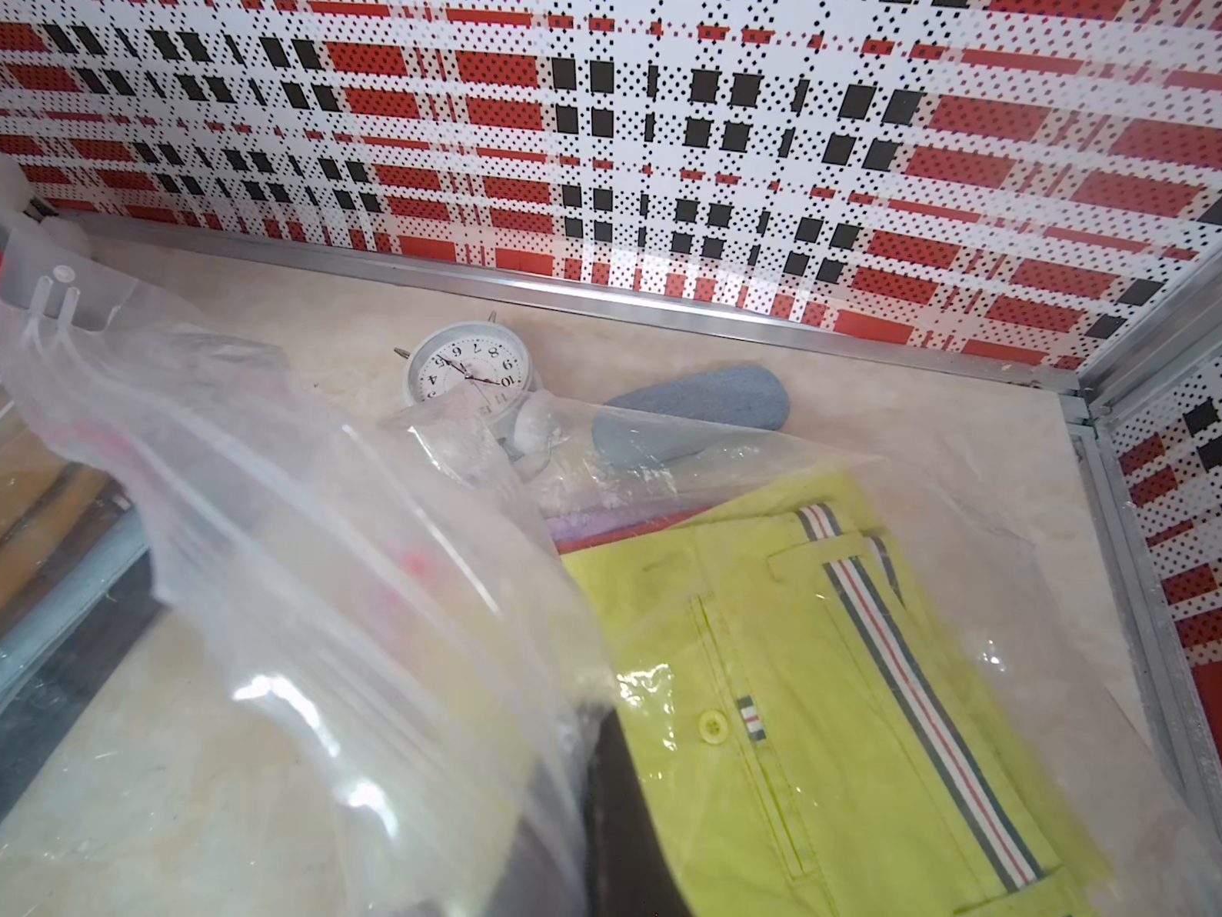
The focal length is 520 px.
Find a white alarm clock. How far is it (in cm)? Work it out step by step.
Pixel: (472, 354)
Endpoints: (414, 349), (531, 392)
Size in pixels = √((531 - 414)² + (392 - 349)²) = 125 px
True size ≈ 10.6 cm
Depth = focal length · true size / size in pixels = 520 · 10.6 / 125 = 44.1 cm
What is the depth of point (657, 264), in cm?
52.7
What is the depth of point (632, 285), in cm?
55.2
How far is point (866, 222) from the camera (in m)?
0.44
